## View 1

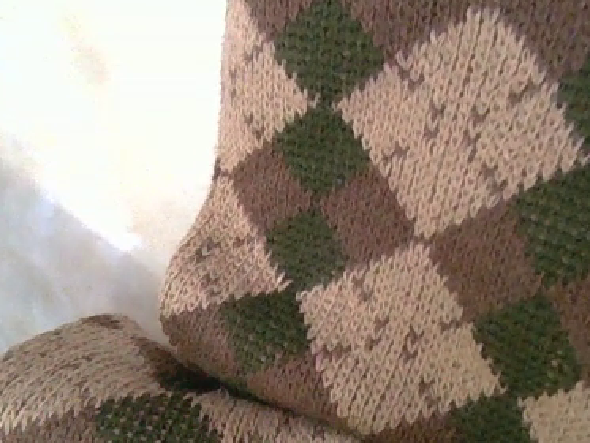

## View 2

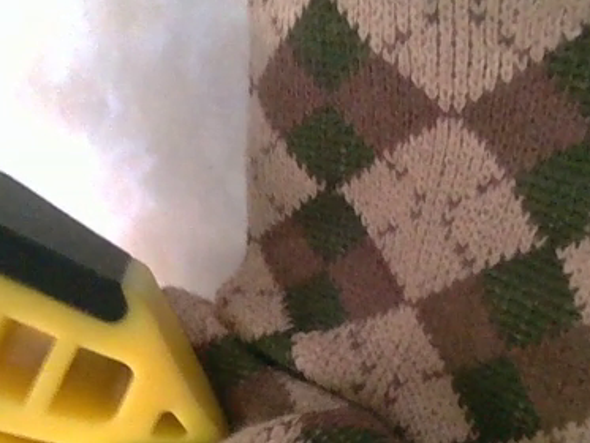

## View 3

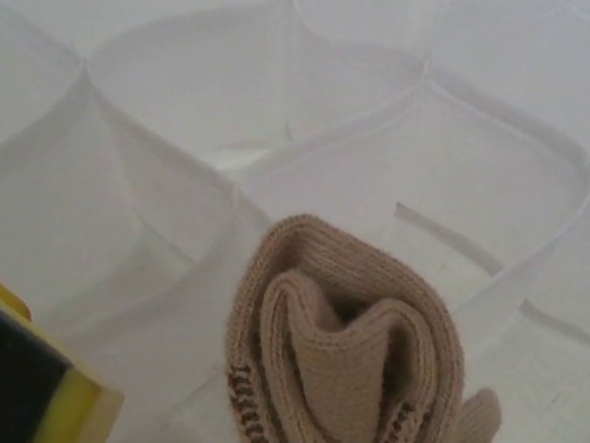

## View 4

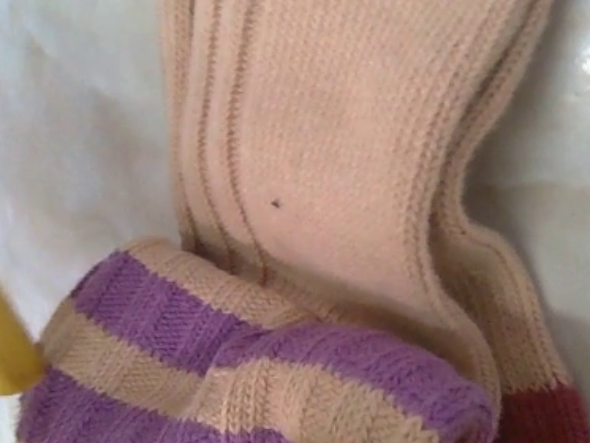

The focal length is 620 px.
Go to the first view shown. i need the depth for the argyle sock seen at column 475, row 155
7.7 centimeters

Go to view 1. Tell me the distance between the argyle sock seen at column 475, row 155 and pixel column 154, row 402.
5.8 centimeters

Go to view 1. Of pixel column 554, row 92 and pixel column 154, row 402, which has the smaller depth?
Pixel column 554, row 92

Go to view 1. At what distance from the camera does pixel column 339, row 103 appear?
8.7 centimeters

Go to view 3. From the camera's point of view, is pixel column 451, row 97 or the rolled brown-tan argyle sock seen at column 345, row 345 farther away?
Pixel column 451, row 97

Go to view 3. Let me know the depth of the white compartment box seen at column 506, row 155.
19.2 centimeters

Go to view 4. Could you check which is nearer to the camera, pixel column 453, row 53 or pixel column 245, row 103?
Pixel column 453, row 53

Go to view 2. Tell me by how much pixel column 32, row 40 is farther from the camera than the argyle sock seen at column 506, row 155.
11.0 centimeters

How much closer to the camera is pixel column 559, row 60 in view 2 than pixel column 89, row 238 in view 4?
10.4 centimeters

